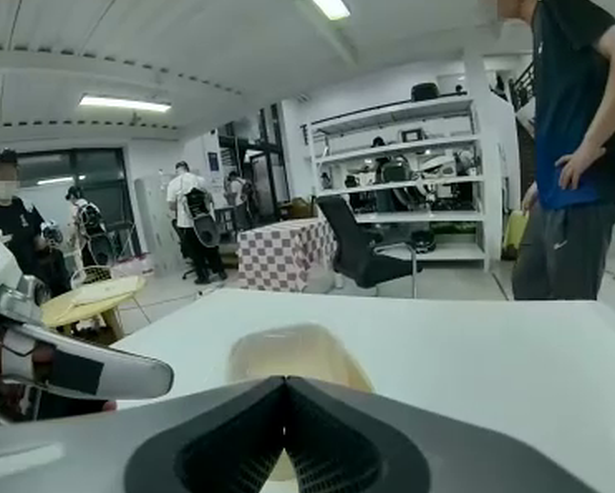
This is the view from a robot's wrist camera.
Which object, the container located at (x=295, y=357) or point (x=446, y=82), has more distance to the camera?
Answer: Point (x=446, y=82).
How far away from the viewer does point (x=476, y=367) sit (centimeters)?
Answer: Roughly 25.2 cm.
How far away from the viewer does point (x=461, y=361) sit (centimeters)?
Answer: Roughly 27.0 cm.
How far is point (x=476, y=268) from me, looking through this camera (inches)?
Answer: Roughly 106.3 in.
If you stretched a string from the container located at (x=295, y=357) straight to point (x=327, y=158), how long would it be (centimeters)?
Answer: Roughly 313.5 cm.
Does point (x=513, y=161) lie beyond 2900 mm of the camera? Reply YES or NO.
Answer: YES.
